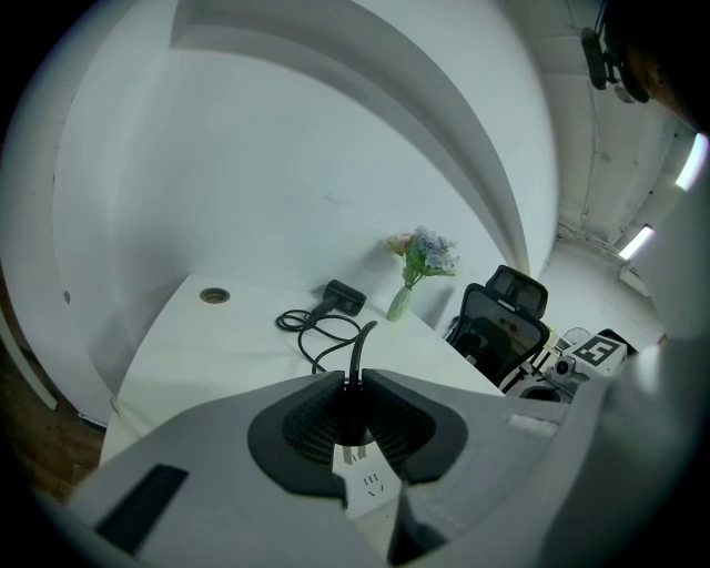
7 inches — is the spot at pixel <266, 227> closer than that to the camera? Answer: no
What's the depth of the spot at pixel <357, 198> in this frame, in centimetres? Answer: 46.9 centimetres
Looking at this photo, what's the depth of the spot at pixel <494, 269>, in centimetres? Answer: 123.2 centimetres
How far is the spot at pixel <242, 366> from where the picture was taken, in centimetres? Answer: 21.6 centimetres
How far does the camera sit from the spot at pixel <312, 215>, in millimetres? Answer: 436 millimetres
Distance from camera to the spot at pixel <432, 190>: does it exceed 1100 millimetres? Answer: no
